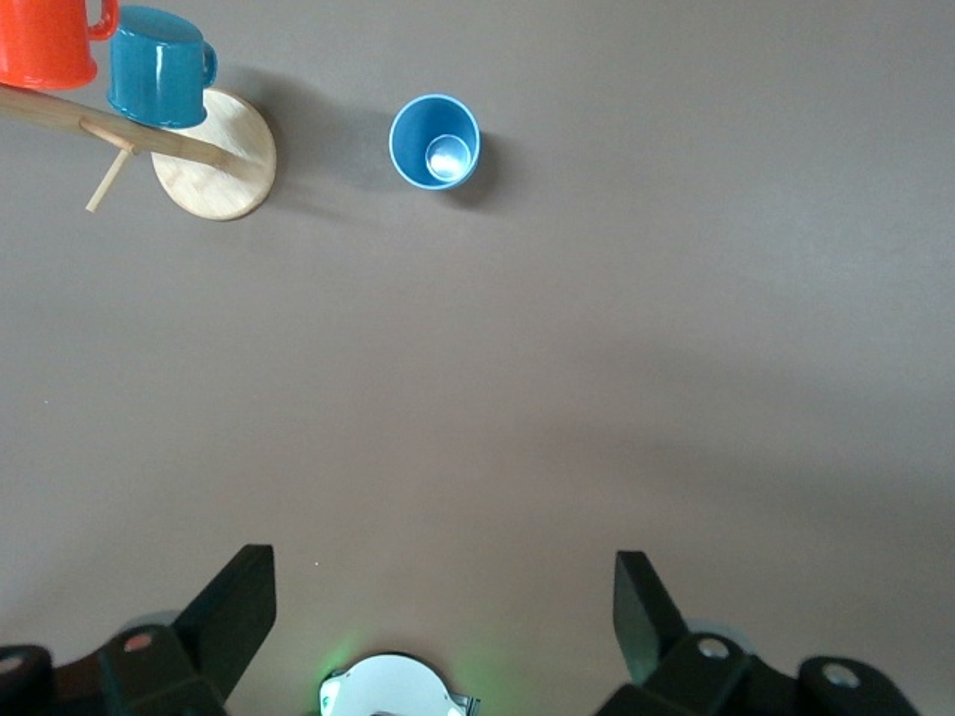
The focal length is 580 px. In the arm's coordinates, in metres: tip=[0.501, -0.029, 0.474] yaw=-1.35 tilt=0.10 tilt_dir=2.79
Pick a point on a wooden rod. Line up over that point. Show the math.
Wooden rod: at (27, 105)
Going straight down, the gripper lands at: (497, 344)
Offset right in the image ≈ -0.283 m
Offset up in the image ≈ 0.194 m
Image right, in the arm's axes = (cos(yaw), sin(yaw)) = (cos(-1.35), sin(-1.35)) = (0.219, -0.976)
Image up, in the arm's axes = (-sin(yaw), cos(yaw)) = (0.976, 0.219)
Move = offset right * image right + offset up * image up = -0.283 * (0.219, -0.976) + 0.194 * (0.976, 0.219) = (0.127, 0.319) m
Goal = tip + move = (0.501, -0.029) + (0.127, 0.319) = (0.628, 0.290) m
Distance to move = sqrt(0.127^2 + 0.319^2) = 0.343 m
Lined up before the move (within 0.02 m)? 0.343 >= 0.02, so no
